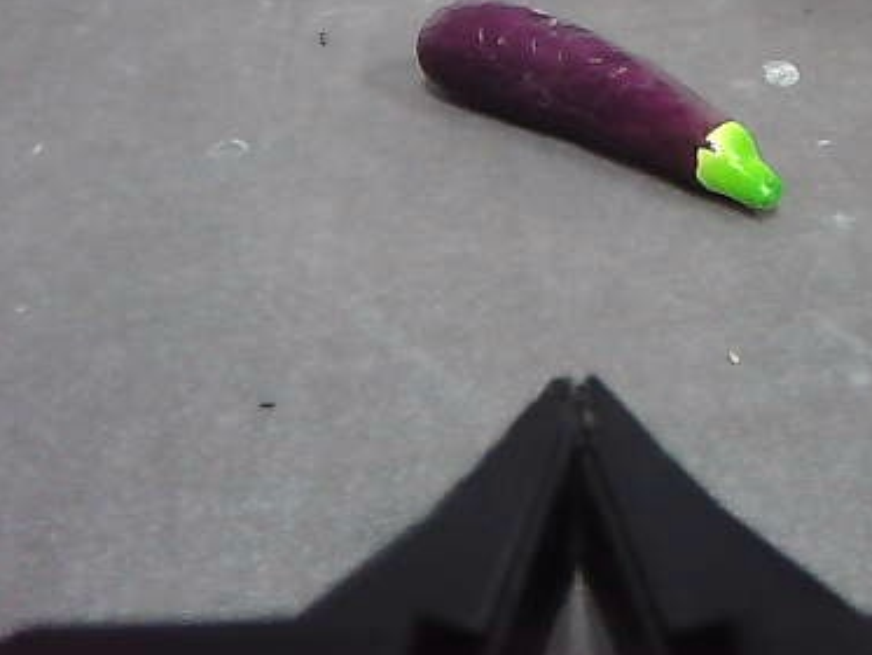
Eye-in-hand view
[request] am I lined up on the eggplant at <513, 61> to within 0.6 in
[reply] no
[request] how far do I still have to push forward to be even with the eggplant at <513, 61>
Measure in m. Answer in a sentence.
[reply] The gripper's remaining advance to be level with the eggplant at <513, 61> is 0.291 m.
